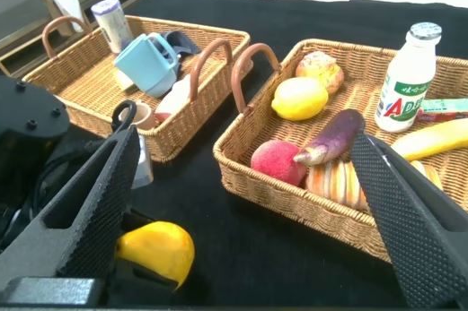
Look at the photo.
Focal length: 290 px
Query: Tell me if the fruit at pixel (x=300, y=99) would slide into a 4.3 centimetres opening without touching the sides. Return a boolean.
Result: false
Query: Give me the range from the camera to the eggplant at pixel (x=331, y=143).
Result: 34.2 centimetres
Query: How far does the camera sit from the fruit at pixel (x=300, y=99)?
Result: 43.4 centimetres
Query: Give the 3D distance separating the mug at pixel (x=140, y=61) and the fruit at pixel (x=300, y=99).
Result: 29.9 centimetres
